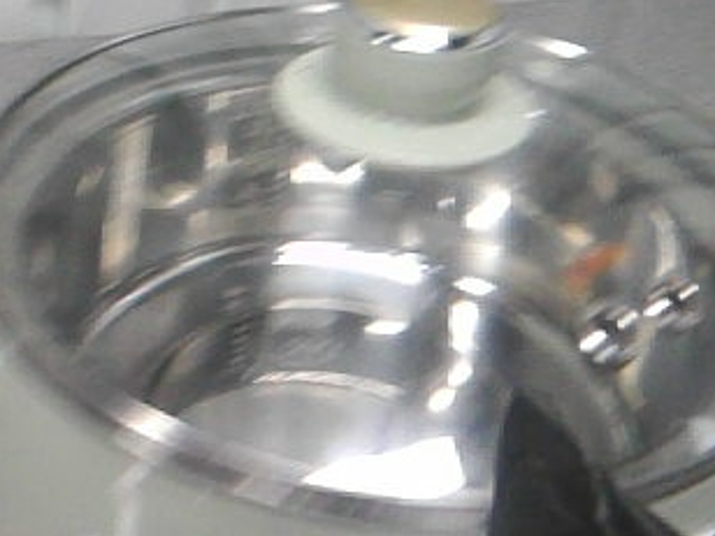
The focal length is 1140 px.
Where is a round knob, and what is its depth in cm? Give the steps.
Location: (419, 40)
Opposite edges: (336, 26), (494, 65)
Span in pixels = sqrt((494 - 336)^2 + (65 - 26)^2) = 163 px
Actual span: about 4.1 cm
Distance from the camera = focal length * actual span / span in pixels = 1140 * 4.1 / 163 = 28.7 cm
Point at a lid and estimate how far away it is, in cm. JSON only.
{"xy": [291, 242], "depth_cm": 43.3}
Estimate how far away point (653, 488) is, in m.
0.24
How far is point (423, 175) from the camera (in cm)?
29.2
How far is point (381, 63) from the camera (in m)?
0.29
